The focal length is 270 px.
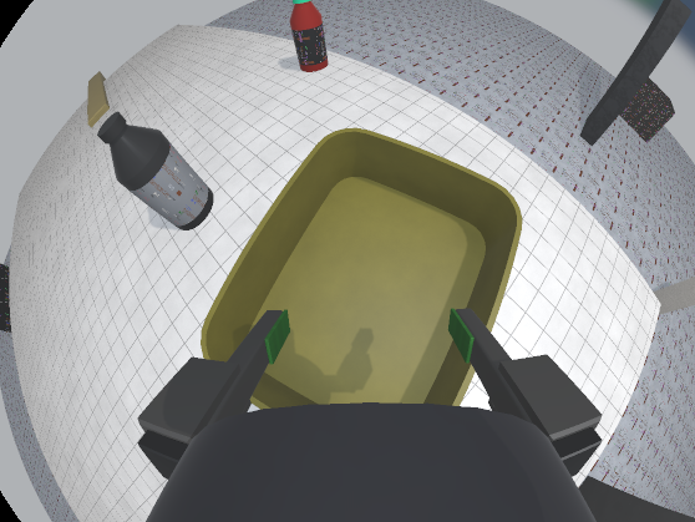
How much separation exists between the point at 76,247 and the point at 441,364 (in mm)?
655

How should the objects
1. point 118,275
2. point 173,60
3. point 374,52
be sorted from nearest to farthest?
point 118,275, point 173,60, point 374,52

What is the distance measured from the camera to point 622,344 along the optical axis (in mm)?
204

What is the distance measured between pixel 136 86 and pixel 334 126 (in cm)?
75.9

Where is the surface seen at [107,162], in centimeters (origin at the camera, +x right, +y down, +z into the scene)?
(-54.3, -22.3, 40.2)

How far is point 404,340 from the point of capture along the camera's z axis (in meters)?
0.241

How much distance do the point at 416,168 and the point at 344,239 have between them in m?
0.104

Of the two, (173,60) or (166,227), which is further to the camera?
(173,60)

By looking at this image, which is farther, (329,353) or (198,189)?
(198,189)

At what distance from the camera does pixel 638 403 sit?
673 mm

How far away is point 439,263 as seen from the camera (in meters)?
0.262

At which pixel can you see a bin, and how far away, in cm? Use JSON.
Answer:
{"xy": [369, 274], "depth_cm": 26.5}

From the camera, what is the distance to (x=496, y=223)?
9.15 inches

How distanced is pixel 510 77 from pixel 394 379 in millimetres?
2332

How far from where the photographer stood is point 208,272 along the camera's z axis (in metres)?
0.286

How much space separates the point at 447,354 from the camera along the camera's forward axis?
0.229 meters

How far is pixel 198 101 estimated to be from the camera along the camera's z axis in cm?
41.1

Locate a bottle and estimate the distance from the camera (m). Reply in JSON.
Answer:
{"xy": [156, 172], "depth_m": 0.212}

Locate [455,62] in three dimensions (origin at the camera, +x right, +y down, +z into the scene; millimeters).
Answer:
(790, -1536, 1538)
